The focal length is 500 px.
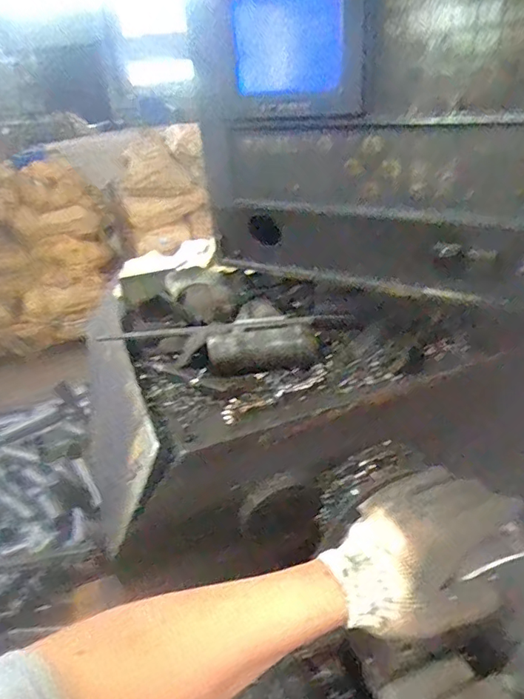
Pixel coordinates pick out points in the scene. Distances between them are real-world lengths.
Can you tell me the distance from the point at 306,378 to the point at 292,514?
0.484ft

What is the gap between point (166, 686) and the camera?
0.32 m

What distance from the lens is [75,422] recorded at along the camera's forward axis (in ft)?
4.69

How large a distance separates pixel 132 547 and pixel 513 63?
549 mm

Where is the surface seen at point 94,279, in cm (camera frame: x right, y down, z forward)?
(-88.4, -36.9, 264.5)

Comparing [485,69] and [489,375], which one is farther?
[489,375]

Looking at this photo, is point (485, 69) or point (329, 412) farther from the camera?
point (329, 412)

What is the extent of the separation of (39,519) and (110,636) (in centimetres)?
118.4

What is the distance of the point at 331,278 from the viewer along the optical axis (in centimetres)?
56.2

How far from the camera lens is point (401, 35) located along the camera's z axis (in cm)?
42.6

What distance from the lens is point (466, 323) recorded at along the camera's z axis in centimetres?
63.3

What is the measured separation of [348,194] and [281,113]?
0.11 metres

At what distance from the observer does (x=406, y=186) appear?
1.563ft

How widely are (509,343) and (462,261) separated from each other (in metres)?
0.18

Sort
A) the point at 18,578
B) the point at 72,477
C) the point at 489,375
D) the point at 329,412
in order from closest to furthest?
the point at 329,412 < the point at 489,375 < the point at 18,578 < the point at 72,477

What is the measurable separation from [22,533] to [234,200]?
1.13 metres

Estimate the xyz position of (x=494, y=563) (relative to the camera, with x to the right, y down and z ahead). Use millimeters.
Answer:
(188, 173, 406)

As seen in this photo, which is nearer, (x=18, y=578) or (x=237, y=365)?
(x=237, y=365)

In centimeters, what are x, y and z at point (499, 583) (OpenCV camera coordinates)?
(19.2, 18.9, 40.7)

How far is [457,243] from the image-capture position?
466 millimetres

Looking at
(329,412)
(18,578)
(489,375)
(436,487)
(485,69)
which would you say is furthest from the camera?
(18,578)

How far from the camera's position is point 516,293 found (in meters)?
0.45

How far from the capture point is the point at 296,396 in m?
0.54
